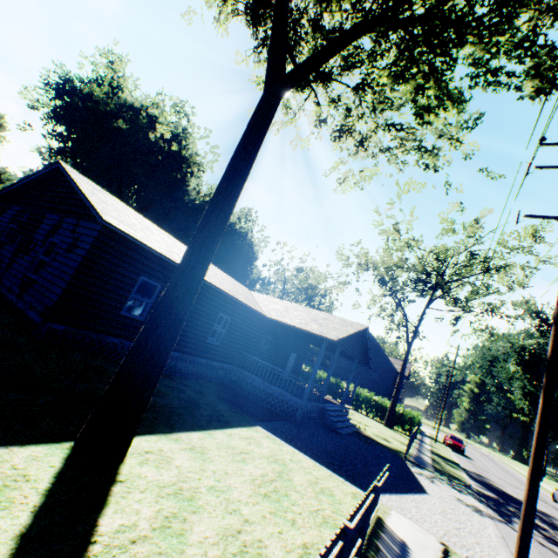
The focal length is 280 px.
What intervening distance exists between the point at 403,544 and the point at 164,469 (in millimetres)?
5581

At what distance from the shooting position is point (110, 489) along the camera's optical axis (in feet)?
14.5

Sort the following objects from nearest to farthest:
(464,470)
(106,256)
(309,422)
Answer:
(106,256)
(309,422)
(464,470)

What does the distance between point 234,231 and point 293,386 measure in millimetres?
36493

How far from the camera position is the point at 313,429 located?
558 inches

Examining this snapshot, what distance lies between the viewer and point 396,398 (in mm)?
29250

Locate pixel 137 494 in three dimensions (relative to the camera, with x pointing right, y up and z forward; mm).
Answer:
(-2305, -3511, 4539)

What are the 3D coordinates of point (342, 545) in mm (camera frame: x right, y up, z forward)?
(799, -3366, 3525)

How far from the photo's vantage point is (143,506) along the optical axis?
171 inches

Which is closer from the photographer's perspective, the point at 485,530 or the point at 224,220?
the point at 224,220

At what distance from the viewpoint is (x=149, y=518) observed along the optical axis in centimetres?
416

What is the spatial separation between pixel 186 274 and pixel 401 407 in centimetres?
3276

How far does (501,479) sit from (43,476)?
3497 centimetres

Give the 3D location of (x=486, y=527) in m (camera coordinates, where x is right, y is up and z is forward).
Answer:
(7.56, -9.02, 10.14)

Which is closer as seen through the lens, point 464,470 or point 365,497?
point 365,497

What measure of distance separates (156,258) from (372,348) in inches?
1658

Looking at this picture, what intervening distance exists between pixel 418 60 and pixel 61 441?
36.6 feet

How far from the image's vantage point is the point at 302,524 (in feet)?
18.5

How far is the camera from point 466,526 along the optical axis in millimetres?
9273

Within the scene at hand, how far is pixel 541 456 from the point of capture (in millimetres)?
5844

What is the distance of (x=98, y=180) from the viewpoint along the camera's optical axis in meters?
43.8

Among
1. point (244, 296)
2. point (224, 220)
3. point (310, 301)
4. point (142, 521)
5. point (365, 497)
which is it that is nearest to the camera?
point (142, 521)

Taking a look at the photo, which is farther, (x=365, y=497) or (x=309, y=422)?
(x=309, y=422)
